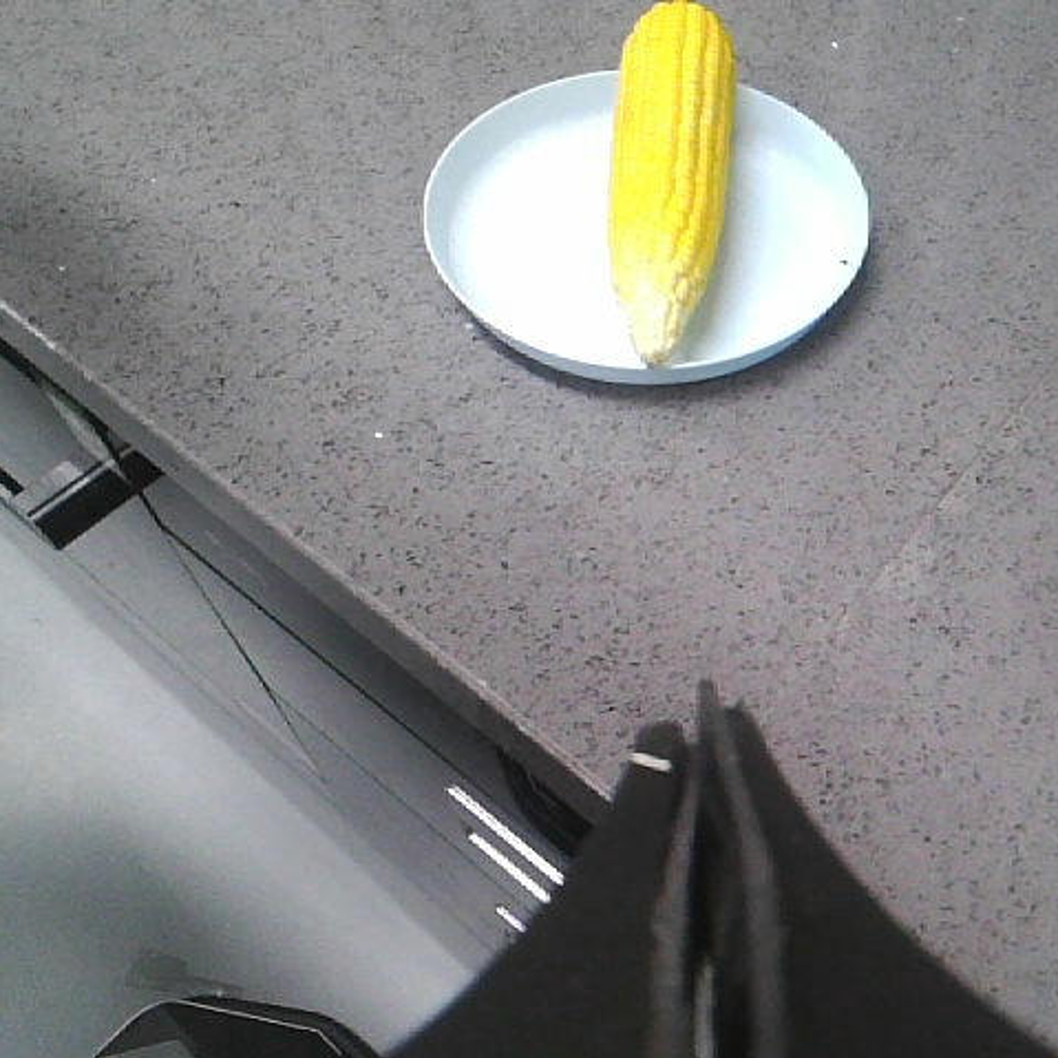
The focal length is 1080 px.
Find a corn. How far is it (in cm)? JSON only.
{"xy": [676, 60], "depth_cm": 44.4}
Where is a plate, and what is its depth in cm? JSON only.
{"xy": [515, 197], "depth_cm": 47.4}
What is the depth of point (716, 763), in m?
0.102
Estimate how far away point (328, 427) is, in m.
0.404
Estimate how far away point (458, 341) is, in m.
0.431
